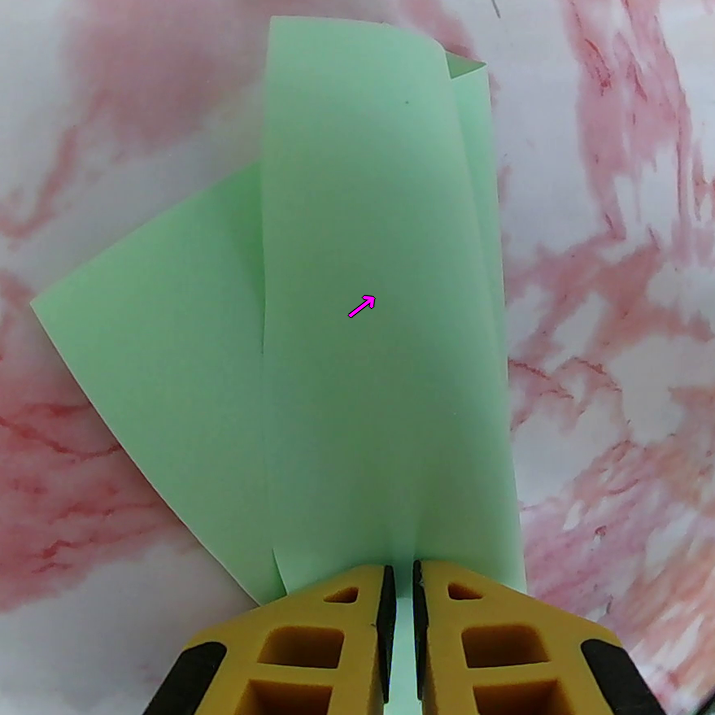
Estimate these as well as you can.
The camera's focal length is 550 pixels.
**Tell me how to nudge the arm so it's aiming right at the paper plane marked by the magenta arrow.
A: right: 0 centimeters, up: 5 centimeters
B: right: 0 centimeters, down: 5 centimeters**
A

